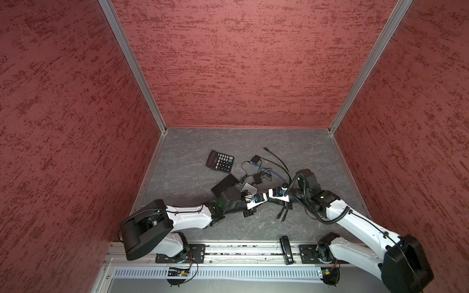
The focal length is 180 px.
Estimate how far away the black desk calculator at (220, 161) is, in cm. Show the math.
Edge pixels: (207, 157), (233, 165)
True span: about 15.4 cm
Span in the image = sqrt((233 - 207)^2 + (165 - 157)^2) = 27 px
Distance from the camera = focal length * true span / span in the image = 180 * 15.4 / 27 = 102.7 cm
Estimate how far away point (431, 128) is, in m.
0.63
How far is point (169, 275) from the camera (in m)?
0.73
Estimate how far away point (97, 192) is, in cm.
69.7
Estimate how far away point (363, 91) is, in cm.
97.6
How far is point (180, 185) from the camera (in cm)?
96.2
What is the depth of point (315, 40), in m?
0.83
